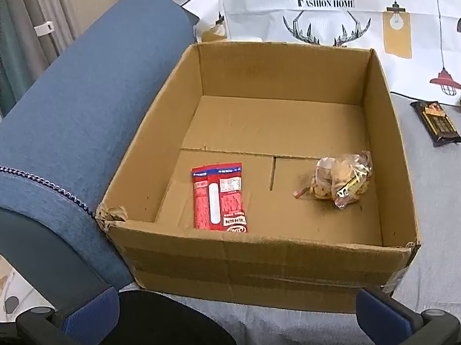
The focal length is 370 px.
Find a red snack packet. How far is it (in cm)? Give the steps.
Location: (218, 210)
Edges: (193, 199), (241, 197)
Size in the image = sqrt((241 - 193)^2 + (199 - 197)^2) = 48 px
True size ≈ 5.8 cm
Depth = focal length * true size / size in the image = 370 * 5.8 / 48 = 44.7 cm
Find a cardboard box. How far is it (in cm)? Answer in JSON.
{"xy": [273, 108], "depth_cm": 56.0}
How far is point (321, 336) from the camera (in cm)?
37.0
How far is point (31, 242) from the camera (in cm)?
32.5
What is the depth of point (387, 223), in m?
0.366
